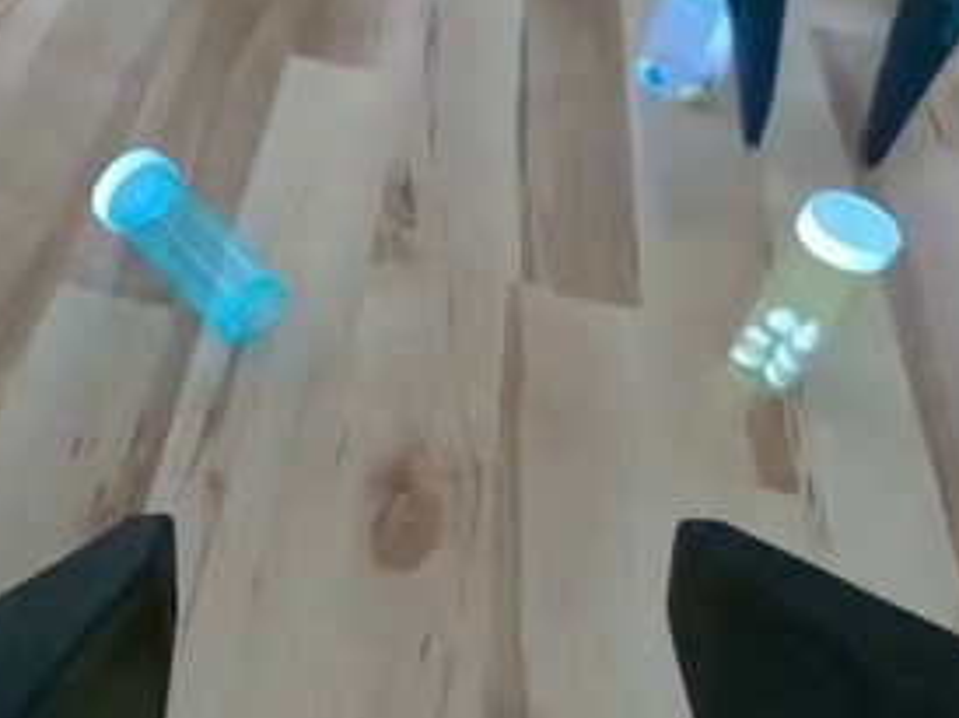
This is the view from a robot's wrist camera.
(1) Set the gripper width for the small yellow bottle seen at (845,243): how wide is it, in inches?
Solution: Close to 0.9 in.
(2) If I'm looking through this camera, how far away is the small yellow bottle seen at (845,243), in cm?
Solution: The depth is 30.5 cm.
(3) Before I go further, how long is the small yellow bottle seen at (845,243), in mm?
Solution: Around 64 mm, longest side.
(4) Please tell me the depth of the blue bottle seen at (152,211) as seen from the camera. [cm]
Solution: Depth: 33.5 cm.
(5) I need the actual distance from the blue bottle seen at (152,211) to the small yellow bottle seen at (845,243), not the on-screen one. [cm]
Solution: Roughly 19.5 cm in a straight line.
